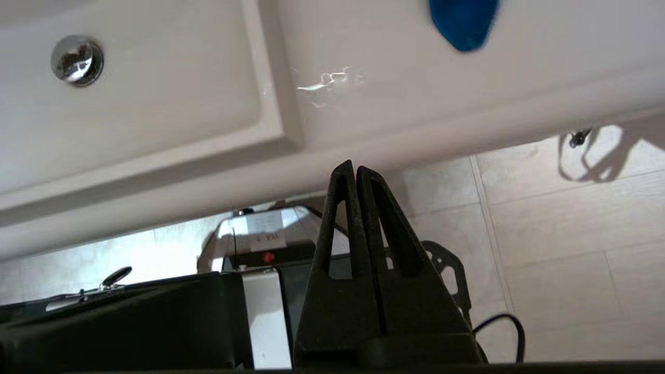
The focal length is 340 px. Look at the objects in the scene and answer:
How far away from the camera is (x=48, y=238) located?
417 millimetres

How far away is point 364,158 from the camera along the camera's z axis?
330 mm
